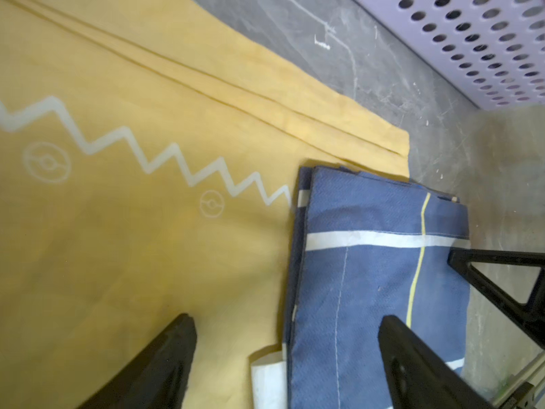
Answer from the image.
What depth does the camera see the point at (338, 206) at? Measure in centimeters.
About 12.3 cm.

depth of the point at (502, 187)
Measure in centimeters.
Around 29.3 cm.

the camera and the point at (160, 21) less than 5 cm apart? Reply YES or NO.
NO

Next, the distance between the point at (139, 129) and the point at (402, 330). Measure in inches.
Around 4.5 in, point to point.

